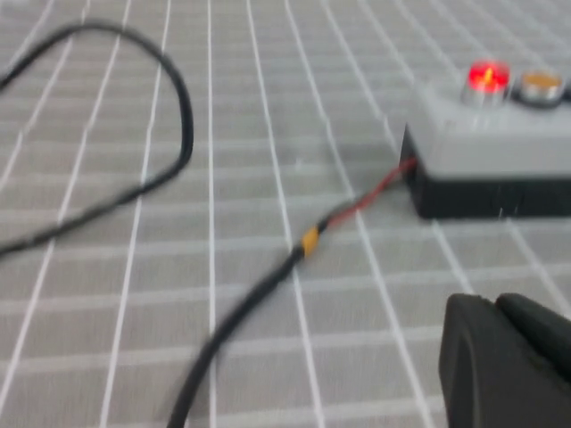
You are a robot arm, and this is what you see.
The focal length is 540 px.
the depth at the spot at column 111, row 170? Report lengths in inches. Digits only. Answer: 16.0
The spot at column 267, row 389 is how far from the camera? Report lengths in inches. Digits only. Answer: 10.3
Depth estimate for the spot at column 387, row 150, please. Report lengths in inches. Digits only. Answer: 16.7
